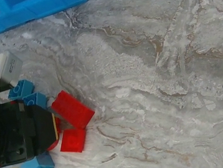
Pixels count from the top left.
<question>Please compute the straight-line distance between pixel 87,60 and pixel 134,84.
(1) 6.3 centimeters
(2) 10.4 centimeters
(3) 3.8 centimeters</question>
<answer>(2)</answer>
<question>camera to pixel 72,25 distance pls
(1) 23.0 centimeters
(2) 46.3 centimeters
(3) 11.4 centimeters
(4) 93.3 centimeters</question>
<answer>(2)</answer>
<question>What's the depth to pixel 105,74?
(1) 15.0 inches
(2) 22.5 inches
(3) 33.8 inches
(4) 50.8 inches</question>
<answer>(1)</answer>
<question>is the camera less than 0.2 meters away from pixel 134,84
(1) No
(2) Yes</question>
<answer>(1)</answer>
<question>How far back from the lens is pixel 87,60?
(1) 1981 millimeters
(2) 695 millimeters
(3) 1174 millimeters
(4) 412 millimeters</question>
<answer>(4)</answer>
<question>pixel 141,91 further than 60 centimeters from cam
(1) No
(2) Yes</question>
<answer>(1)</answer>
